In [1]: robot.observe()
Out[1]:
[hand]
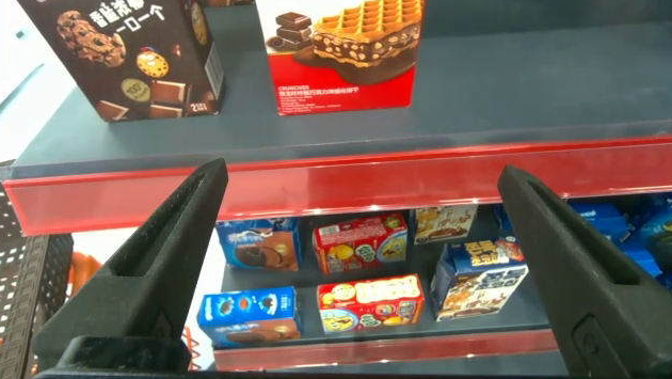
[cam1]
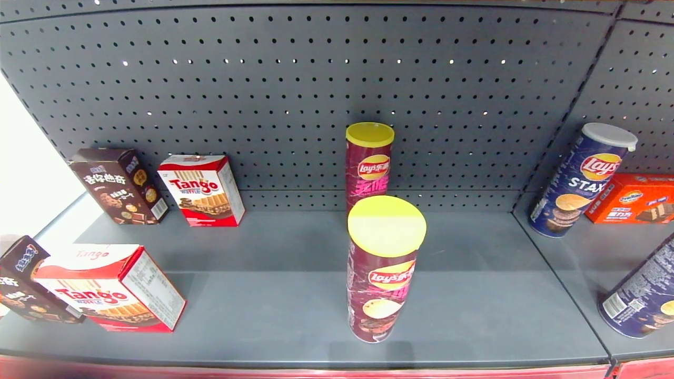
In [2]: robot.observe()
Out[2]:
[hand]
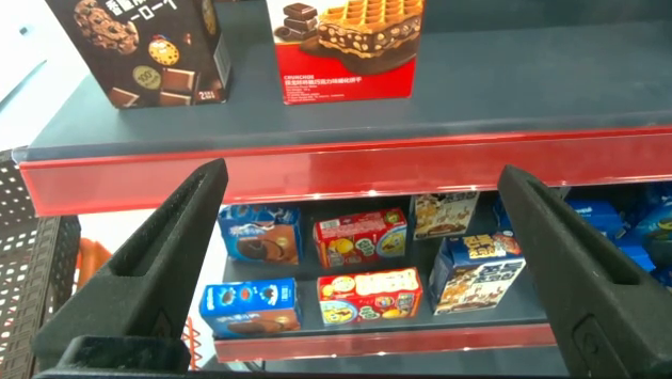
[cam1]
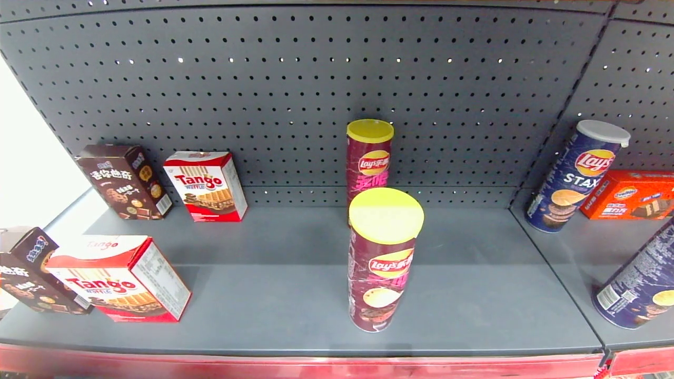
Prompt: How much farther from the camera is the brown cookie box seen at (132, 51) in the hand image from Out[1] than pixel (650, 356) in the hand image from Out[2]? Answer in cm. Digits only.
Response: 14.7

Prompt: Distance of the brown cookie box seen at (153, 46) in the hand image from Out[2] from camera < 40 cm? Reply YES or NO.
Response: YES.

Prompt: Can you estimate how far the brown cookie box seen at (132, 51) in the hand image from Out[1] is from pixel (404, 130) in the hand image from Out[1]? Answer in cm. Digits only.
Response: 17.9

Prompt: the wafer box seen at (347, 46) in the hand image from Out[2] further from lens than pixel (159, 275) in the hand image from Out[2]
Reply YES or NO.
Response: YES.

